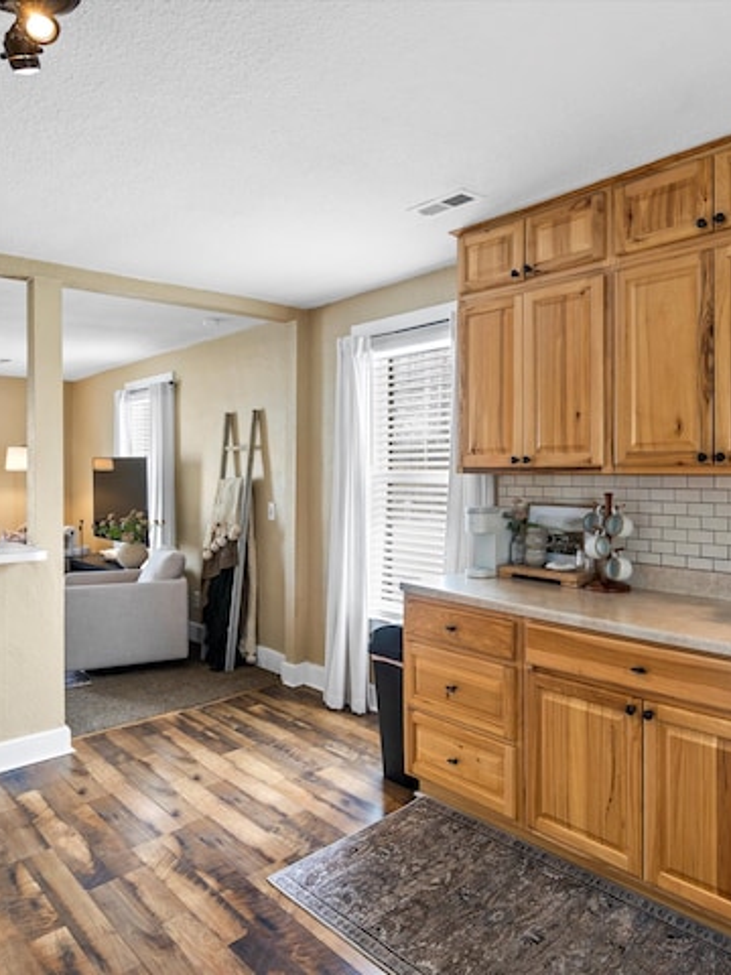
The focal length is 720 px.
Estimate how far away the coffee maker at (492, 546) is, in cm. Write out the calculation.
Endpoints: (488, 506), (490, 577)
Actual size ≈ 31.6 cm
Size in pixels = √((490 − 488)² + (577 − 506)²) = 71 px
Distance = focal length × actual size / size in pixels = 720 × 31.6 / 71 = 320.5 cm
